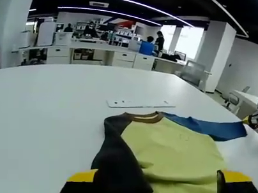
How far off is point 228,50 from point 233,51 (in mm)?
715

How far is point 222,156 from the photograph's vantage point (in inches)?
11.77

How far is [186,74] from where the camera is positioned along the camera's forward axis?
2700 millimetres

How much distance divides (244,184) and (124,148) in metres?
0.232

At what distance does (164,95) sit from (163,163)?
44.4 centimetres

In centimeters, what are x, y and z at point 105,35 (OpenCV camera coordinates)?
(-106.1, -251.7, 517.2)

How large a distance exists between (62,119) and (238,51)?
5.424 meters

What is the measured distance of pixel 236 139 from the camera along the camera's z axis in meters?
0.396

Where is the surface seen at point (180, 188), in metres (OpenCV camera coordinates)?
(0.092, 0.177, 0.200)

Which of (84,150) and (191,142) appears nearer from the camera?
(84,150)

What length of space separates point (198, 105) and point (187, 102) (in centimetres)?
5.9

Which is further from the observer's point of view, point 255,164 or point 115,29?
point 115,29

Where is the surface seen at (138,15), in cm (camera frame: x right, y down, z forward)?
(24.5, -419.4, 604.9)

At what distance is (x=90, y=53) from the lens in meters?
4.395

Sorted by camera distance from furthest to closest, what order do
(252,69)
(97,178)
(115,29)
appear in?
(115,29)
(252,69)
(97,178)

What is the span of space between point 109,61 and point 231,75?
418.7 cm

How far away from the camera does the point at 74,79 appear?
642mm

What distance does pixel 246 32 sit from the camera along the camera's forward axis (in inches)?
114.89

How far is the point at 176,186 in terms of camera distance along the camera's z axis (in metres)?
0.206

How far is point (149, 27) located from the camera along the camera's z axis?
6760 millimetres

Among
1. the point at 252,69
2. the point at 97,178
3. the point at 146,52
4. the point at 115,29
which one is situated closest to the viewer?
the point at 97,178

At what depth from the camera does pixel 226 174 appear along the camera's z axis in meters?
0.073

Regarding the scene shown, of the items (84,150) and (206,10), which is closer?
(84,150)
